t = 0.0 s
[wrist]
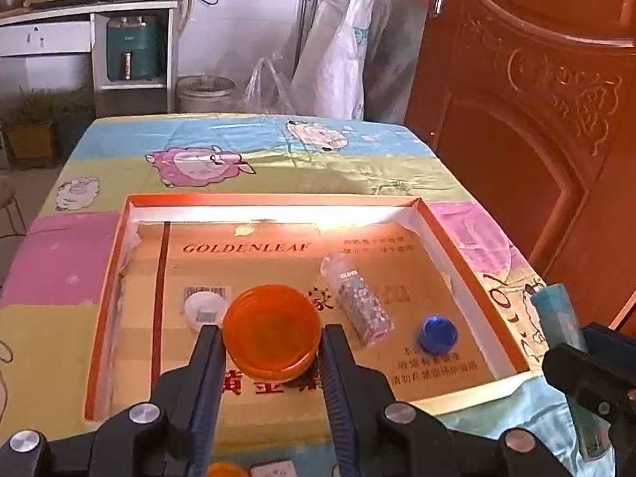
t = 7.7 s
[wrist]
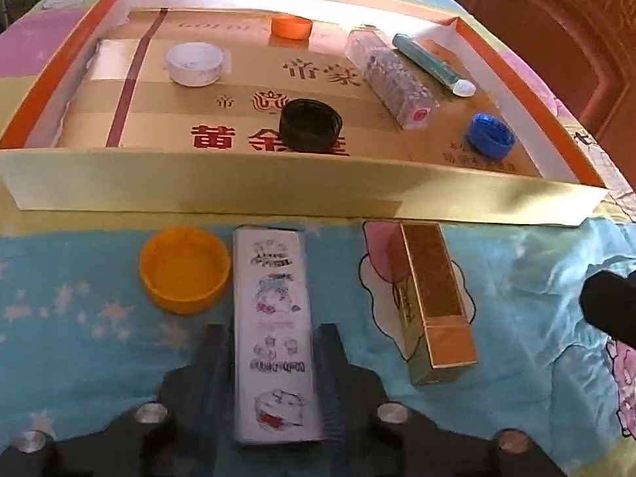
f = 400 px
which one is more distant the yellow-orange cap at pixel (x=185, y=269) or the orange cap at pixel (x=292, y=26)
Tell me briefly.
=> Farther: the orange cap
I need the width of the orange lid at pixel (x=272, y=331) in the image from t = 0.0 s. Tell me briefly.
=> 1.2 inches
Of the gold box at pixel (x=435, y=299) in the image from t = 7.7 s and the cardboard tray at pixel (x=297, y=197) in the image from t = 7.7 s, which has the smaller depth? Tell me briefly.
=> It's the gold box.
